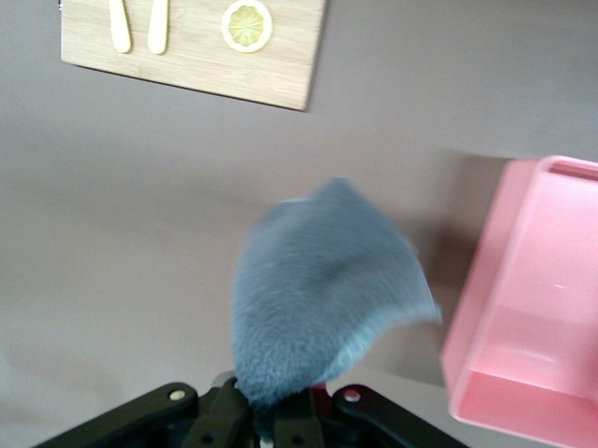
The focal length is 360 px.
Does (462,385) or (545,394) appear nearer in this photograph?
(462,385)

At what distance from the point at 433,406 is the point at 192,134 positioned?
0.530 metres

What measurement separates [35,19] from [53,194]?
0.238 m

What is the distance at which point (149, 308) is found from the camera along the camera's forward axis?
1.861ft

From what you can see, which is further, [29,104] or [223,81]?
[29,104]

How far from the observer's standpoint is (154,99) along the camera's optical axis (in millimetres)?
483

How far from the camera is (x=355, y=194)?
0.567ft

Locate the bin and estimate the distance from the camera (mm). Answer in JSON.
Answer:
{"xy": [522, 374], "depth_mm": 506}

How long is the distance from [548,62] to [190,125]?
1.453 feet

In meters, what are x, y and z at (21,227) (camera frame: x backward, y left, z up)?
(-0.562, 0.439, -0.003)

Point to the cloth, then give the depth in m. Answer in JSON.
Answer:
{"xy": [322, 299], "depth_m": 0.130}

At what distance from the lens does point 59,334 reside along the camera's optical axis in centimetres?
60.5

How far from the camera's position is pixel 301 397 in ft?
0.366

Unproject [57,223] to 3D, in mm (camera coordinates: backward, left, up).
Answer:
(-552, 376, 3)

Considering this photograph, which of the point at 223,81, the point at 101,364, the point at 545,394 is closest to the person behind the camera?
the point at 223,81

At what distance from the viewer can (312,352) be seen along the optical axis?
117mm

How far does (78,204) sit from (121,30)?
0.256 meters

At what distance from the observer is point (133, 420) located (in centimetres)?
9.8

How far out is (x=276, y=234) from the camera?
15.1 cm
